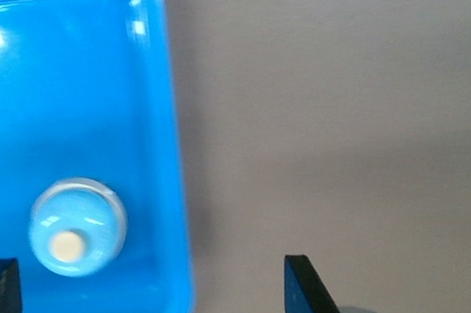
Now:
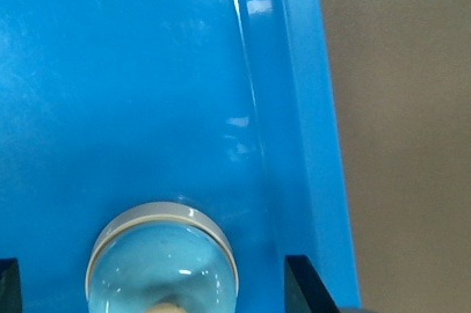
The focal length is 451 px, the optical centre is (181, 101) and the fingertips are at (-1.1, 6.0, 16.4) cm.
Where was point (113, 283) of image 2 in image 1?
[45, 219]
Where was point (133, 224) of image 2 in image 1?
[63, 188]
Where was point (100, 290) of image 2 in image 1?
[37, 222]
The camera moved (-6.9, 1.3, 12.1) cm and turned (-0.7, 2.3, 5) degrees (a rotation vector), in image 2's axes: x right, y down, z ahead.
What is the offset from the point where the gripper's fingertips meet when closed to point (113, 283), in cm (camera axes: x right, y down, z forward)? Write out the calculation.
Same point in image 1: (45, 219)
Lens distortion: small
Corrected for the turn = (45, 219) rotated by (0.7, -2.3, -5) degrees = (36, 227)
Parallax in x = 36 − 113 = -77 px
Pixels from centre = 36 − 181 = -145 px
Depth = (focal length × move right − pixels from centre × move ahead) / parallax = (451 × (-6.9) − (-145) × 12.1) / (-77) = (-3111.9 − (-1754.5)) / (-77) = -1357.4 / (-77) = 17.6 cm
Right of the camera = (x − centre x) × depth / focal length = (113 − 181) × 17.6 / 451 = -2.7 cm
Down from the camera = (y − centre y) × depth / focal length = (283 − 101) × 17.6 / 451 = 7.1 cm
Offset = (right, down, depth) − fingertips = (-2.7, 7.1, 17.6) − (-1.1, 6.0, 16.4) = (-1.6, 1.1, 1.2) cm
Between the fingers? maybe
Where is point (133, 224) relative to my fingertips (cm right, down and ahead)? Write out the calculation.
Same point in image 1: (63, 188)
Lens distortion: small
Corrected for the turn = (63, 188) rotated by (0.7, -2.3, -5) degrees = (52, 194)
Parallax in x = 52 − 133 = -81 px
Pixels from centre = 52 − 181 = -129 px
Depth = (focal length × move right − pixels from centre × move ahead) / parallax = (451 × (-6.9) − (-129) × 12.1) / (-81) = (-3111.9 − (-1560.9)) / (-81) = -1551 / (-81) = 19.1 cm
Right of the camera = (x − centre x) × depth / focal length = (133 − 181) × 19.1 / 451 = -2.0 cm
Down from the camera = (y − centre y) × depth / focal length = (224 − 101) × 19.1 / 451 = 5.2 cm
Offset = (right, down, depth) − fingertips = (-2.0, 5.2, 19.1) − (-1.1, 6.0, 16.4) = (-0.9, -0.8, 2.7) cm
Between the fingers? no
